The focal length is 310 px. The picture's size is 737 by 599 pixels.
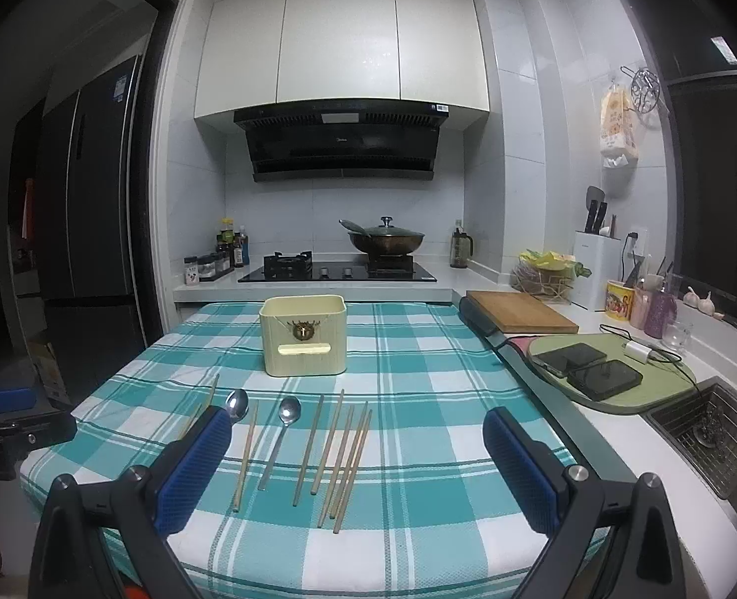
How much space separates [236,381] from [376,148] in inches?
46.84

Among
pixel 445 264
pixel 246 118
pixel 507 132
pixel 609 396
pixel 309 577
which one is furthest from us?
pixel 445 264

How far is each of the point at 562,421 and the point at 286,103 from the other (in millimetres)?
1352

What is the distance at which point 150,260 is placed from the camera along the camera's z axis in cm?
90.0

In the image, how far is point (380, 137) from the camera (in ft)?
4.170

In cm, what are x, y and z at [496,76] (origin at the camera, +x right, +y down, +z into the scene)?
(53.3, -92.0, 92.5)

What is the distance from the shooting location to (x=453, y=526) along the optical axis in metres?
0.251

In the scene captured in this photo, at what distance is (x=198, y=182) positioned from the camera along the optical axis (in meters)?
1.160

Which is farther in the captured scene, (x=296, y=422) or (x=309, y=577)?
(x=296, y=422)

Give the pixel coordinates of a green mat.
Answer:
[659, 371]

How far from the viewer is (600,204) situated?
2.462ft

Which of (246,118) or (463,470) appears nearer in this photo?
(463,470)

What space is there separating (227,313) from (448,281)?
2.650 feet

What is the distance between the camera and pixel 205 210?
125.4cm

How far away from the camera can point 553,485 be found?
0.062m

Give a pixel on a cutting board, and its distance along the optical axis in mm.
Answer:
(520, 311), 716 mm

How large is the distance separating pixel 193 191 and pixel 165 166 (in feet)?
0.830

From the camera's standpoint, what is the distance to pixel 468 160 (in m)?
1.395

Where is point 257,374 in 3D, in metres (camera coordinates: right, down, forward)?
(-0.220, 0.148, 0.566)
